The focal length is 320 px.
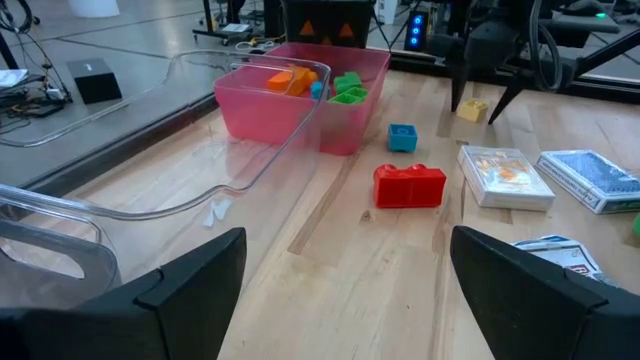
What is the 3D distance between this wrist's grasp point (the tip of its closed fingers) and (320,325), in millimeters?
126

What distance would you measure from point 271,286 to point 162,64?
11.518 feet

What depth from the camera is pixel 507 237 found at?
0.927 feet

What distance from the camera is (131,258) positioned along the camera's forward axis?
0.25 m

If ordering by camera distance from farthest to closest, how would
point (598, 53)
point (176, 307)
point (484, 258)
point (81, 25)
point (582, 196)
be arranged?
1. point (81, 25)
2. point (598, 53)
3. point (582, 196)
4. point (484, 258)
5. point (176, 307)

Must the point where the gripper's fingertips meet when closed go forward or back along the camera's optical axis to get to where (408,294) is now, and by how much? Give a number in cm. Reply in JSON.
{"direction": "forward", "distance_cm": 12.3}

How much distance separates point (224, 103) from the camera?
38.5cm

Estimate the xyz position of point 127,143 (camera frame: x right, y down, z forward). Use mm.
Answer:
(-229, -47, 376)

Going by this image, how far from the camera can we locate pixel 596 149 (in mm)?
423

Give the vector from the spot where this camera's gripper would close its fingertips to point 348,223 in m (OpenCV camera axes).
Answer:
(0.013, 0.017, 0.181)

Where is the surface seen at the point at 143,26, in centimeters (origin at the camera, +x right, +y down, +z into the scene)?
(-235.2, -205.8, 420.4)

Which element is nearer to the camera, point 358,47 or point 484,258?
point 484,258

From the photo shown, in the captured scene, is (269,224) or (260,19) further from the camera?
(260,19)

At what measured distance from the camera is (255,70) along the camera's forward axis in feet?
1.36

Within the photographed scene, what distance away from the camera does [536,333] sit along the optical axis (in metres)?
0.07

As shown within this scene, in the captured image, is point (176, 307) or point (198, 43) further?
point (198, 43)

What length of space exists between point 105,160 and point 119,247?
0.15 metres

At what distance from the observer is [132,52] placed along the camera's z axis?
11.175 ft

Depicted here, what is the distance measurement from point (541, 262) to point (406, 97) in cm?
51.7

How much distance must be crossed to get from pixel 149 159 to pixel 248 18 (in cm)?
387.1

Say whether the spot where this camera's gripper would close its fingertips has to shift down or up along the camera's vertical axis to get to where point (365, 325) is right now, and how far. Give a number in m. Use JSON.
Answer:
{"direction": "down", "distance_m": 0.074}

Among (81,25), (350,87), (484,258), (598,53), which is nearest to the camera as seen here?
(484,258)

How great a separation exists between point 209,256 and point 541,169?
16.10 inches

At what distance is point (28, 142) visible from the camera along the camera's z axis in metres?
1.91

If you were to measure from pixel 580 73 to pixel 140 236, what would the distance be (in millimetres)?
745

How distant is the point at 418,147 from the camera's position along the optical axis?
0.41 metres

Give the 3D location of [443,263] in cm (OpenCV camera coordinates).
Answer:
(9.6, 6.3, 25.6)
